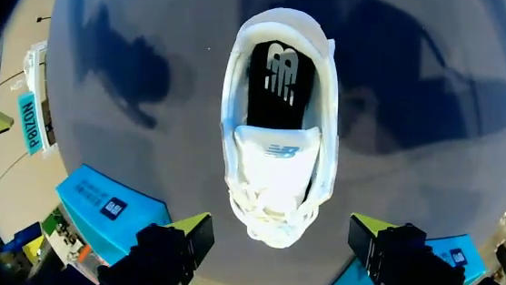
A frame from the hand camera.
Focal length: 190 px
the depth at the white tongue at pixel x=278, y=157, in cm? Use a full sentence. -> The camera sees the white tongue at pixel x=278, y=157 at a depth of 13.9 centimeters.
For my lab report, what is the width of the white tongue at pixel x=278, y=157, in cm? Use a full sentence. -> Edge to edge, the white tongue at pixel x=278, y=157 spans 5.8 centimeters.
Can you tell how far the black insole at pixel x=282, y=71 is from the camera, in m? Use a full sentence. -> In this image, the depth of the black insole at pixel x=282, y=71 is roughly 0.165 meters.
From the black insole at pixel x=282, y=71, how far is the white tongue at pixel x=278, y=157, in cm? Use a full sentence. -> The distance separating the black insole at pixel x=282, y=71 and the white tongue at pixel x=278, y=157 is roughly 8.0 centimeters.
